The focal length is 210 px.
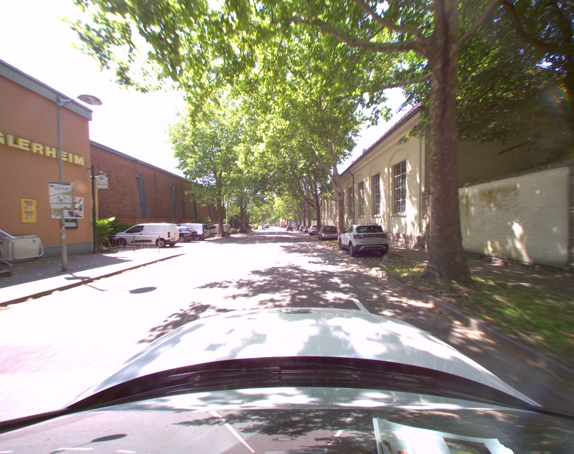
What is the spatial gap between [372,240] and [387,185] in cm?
691

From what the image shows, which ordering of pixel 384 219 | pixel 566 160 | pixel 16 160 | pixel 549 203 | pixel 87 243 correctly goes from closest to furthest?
1. pixel 566 160
2. pixel 549 203
3. pixel 16 160
4. pixel 87 243
5. pixel 384 219

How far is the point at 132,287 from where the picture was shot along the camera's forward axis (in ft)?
18.9

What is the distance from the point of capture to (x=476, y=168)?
11099 millimetres

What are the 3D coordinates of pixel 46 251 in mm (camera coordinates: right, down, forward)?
(-10948, 1161, 9616)

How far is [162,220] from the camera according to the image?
2450 cm

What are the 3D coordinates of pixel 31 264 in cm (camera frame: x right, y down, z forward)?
(-1022, 151, 846)

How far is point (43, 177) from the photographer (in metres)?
9.57

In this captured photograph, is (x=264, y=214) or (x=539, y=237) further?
(x=264, y=214)

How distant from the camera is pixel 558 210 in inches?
214

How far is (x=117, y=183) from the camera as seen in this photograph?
1743 centimetres

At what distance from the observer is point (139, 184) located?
67.0ft

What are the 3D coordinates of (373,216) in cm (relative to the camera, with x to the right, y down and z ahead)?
(685, -71, 1787)

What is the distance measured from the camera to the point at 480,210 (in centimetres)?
769

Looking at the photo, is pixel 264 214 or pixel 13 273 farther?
pixel 264 214

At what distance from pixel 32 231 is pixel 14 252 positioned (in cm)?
129

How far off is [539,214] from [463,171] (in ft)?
20.2

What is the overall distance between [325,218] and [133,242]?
105ft

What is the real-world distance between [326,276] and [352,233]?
4.57m

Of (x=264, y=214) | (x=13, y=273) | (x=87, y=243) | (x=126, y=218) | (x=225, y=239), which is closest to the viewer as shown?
(x=13, y=273)

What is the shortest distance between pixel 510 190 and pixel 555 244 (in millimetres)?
1896

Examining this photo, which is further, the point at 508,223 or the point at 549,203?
the point at 508,223

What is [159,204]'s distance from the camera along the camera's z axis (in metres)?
22.8
